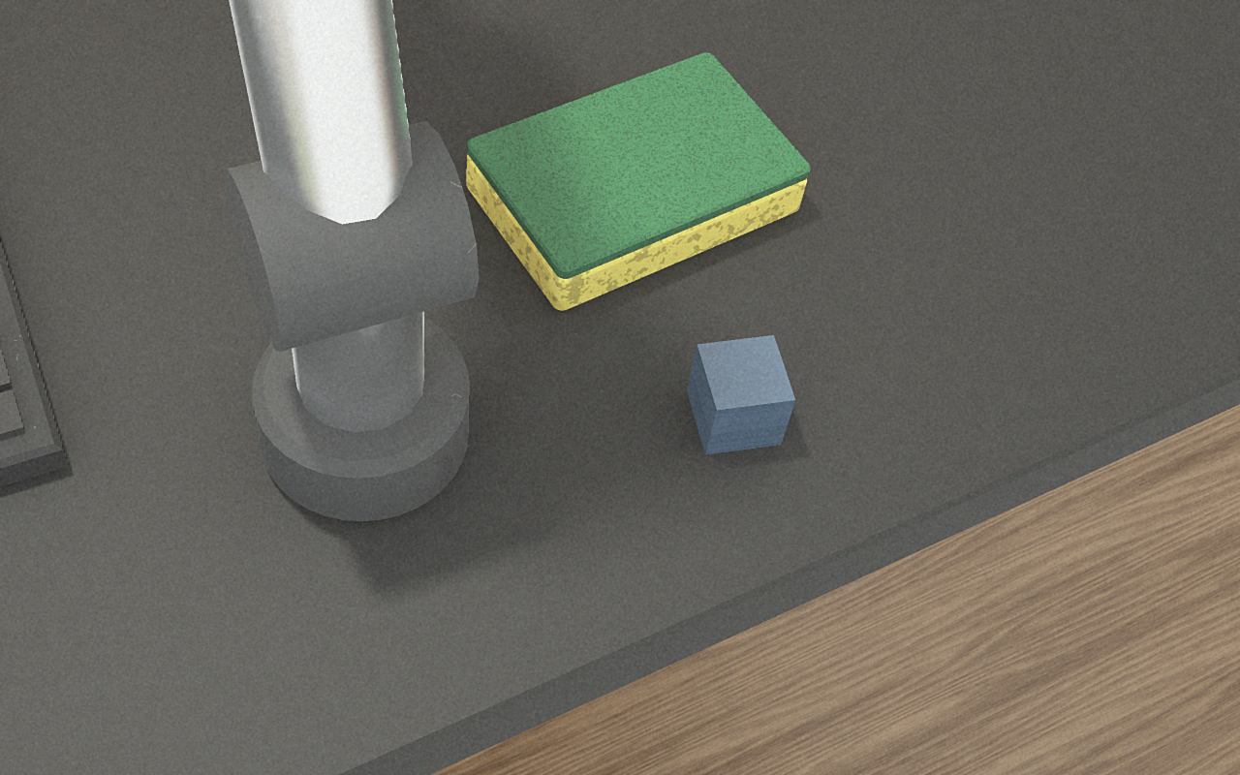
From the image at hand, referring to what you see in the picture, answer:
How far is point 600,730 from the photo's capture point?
4.859 ft

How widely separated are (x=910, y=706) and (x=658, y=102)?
1.053 m

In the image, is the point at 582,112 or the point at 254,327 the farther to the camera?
the point at 582,112

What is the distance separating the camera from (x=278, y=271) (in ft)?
1.354

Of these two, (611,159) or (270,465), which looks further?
(611,159)

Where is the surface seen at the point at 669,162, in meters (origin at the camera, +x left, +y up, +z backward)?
(-0.019, 0.085, -0.585)

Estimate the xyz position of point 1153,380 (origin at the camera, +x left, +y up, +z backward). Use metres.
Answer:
(-0.200, 0.003, -0.579)

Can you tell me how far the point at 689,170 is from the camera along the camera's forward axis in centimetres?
58.3

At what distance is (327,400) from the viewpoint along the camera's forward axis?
0.479 metres

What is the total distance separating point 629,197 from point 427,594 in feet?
0.554

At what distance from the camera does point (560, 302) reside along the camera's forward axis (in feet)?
1.853

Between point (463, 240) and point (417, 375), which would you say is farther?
point (417, 375)

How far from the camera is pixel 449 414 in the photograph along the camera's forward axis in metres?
0.498

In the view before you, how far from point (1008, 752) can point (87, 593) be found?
1.194 m

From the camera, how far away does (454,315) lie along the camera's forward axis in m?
0.565

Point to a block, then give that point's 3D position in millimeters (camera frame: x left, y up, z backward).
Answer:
(740, 394), at (-41, -2, -522)

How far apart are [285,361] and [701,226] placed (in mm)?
166

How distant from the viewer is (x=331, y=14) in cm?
38.1
